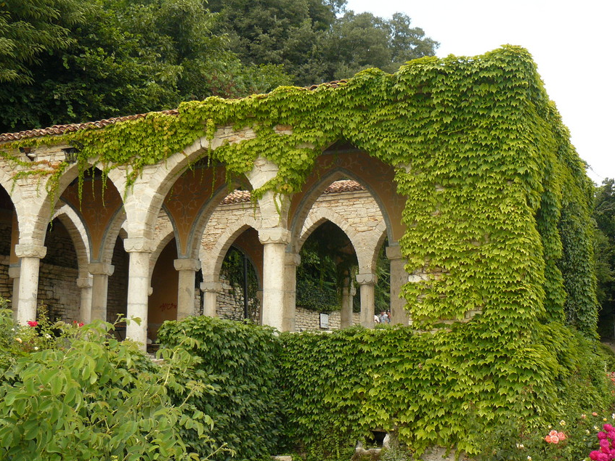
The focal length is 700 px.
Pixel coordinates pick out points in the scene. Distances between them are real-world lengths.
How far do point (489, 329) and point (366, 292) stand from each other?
20.1 ft

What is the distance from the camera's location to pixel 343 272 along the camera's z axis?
1783 cm

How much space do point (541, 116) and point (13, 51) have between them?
41.2 ft

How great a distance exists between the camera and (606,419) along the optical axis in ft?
23.7

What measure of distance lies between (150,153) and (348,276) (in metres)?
7.78

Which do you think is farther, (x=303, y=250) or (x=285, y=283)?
(x=303, y=250)

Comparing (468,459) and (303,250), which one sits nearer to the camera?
(468,459)

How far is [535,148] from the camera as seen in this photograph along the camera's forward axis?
30.3 feet

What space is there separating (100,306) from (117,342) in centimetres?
1114

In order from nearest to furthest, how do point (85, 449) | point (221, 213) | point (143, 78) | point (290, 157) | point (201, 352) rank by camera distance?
point (85, 449)
point (201, 352)
point (290, 157)
point (221, 213)
point (143, 78)

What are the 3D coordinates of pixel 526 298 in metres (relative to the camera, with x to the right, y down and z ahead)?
(2.73, 0.85, 8.64)

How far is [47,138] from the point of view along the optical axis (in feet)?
39.8

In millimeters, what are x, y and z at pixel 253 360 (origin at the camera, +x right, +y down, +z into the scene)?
(-719, 1720, 9229)

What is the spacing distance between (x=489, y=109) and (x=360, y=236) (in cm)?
620

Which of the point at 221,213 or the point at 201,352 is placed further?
the point at 221,213

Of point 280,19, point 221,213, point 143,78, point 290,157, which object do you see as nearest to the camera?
point 290,157

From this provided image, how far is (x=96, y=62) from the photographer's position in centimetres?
1939

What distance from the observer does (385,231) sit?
48.9 feet

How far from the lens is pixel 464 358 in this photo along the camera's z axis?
880 cm

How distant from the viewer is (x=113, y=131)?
1177cm

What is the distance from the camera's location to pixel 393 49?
120 ft

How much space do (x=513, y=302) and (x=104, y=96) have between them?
47.4 ft

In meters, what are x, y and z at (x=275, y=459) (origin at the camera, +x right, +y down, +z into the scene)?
(-0.42, 3.00, 9.09)
